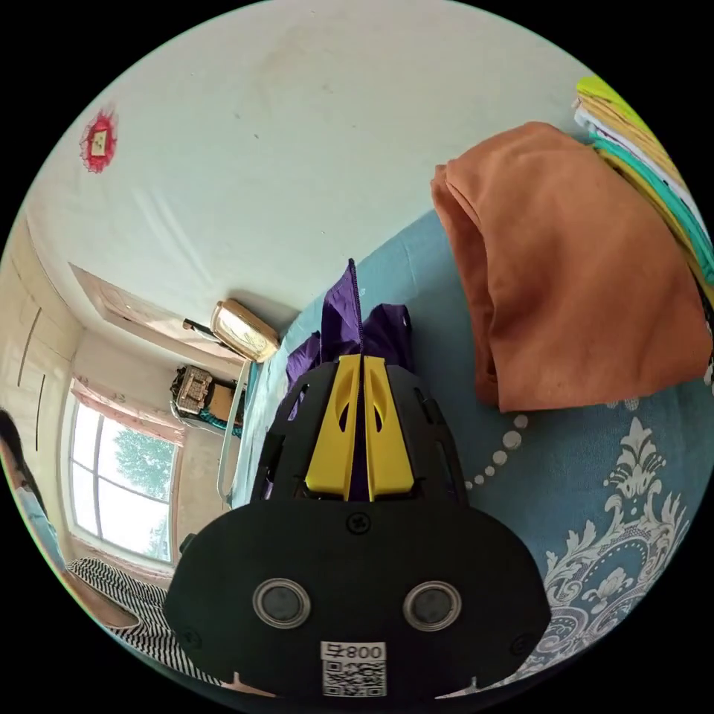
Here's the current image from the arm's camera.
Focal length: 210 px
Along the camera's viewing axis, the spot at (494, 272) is 0.181 metres out.
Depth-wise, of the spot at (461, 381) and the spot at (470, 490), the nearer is the spot at (470, 490).
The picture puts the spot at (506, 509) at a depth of 0.167 metres.
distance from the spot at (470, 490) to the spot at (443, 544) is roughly 0.230 metres
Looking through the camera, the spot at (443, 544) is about 0.039 metres away.
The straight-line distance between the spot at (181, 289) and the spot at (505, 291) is 1.351 metres.
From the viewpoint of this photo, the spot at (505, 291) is 0.171 metres away.
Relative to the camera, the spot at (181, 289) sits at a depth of 0.845 metres.
